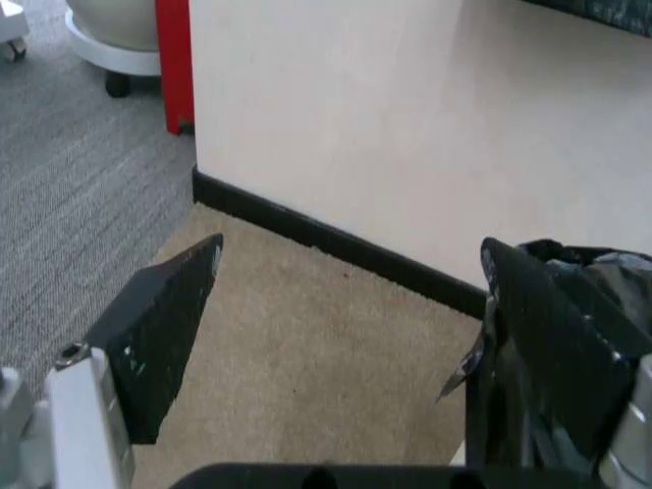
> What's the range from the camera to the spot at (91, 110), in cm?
The depth is 83.7 cm.
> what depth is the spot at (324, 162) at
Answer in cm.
The camera is 59.5 cm from the spot at (324, 162).
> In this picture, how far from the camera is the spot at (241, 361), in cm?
The spot at (241, 361) sits about 51.0 cm away.
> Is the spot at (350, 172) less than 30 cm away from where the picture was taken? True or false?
False.
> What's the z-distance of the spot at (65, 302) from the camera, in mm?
513 mm.
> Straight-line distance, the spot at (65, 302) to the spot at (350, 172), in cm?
I get 48.9 cm.
